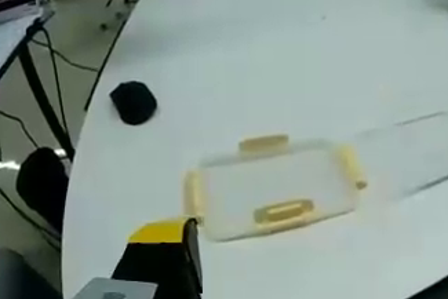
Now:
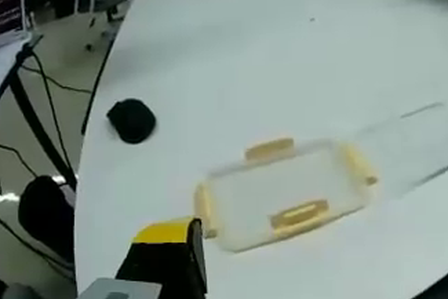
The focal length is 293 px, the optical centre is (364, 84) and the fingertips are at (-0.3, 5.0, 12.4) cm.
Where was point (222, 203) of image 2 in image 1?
[212, 193]
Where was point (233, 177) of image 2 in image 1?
[225, 168]
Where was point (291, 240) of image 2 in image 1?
[275, 236]
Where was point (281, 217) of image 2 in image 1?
[266, 212]
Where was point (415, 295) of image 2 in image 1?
out of view
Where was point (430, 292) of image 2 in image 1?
out of view
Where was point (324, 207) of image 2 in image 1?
[310, 206]
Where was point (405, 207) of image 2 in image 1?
[397, 214]
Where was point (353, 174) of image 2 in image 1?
[346, 177]
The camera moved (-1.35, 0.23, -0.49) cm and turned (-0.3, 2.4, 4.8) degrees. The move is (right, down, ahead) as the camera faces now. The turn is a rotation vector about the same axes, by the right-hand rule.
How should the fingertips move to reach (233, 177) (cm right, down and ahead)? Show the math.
In image 1: (225, 168)
Lens distortion: too large to triangulate
Depth by eye ≈ 30.7 cm
Right of the camera ≈ -15.4 cm
Down from the camera ≈ 10.9 cm
From the fingertips = (right, down, depth) - fingertips = (-15.4, 10.9, 30.7) - (-0.3, 5.0, 12.4) = (-15.1, 5.9, 18.3) cm
Between the fingers? no
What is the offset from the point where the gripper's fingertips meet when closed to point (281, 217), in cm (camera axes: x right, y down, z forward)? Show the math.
In image 1: (266, 212)
Lens distortion: too large to triangulate
Depth by eye ≈ 24.8 cm
Right of the camera ≈ -7.8 cm
Down from the camera ≈ 12.5 cm
From the fingertips = (right, down, depth) - fingertips = (-7.8, 12.5, 24.8) - (-0.3, 5.0, 12.4) = (-7.5, 7.5, 12.4) cm
Between the fingers? no
